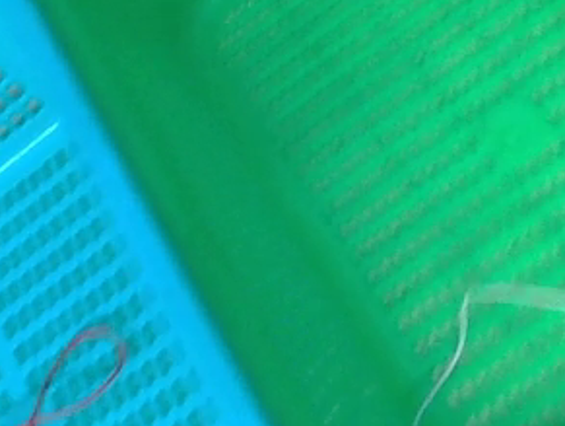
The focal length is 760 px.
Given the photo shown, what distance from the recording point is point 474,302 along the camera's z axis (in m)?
0.31

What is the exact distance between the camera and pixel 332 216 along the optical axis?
336 mm

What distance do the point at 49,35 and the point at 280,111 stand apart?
0.395 feet

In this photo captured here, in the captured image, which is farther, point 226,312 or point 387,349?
point 387,349

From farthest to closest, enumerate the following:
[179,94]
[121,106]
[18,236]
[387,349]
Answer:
[18,236], [179,94], [387,349], [121,106]

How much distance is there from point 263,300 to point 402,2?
0.564 ft

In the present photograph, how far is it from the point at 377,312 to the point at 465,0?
14.6 cm

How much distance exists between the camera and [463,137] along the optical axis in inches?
12.97

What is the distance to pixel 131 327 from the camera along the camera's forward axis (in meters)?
0.35

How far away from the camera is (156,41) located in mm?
358

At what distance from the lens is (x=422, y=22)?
348 mm

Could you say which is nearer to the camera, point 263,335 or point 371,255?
point 263,335

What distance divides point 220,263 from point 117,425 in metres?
0.13

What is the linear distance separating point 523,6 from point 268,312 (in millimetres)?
183

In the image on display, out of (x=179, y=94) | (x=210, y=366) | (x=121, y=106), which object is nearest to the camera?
(x=210, y=366)

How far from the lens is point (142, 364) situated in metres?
0.34

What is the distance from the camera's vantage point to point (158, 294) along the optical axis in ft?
0.76

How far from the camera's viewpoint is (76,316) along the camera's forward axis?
14.14 inches

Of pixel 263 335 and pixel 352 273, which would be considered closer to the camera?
pixel 263 335

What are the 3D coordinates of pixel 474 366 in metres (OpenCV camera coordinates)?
(0.075, 0.060, 0.303)

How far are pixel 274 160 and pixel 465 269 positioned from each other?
98 mm

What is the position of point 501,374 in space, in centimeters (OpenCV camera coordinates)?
(8.5, 6.2, 30.0)

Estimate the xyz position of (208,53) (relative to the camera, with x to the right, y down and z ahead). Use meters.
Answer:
(-0.037, -0.079, 0.375)
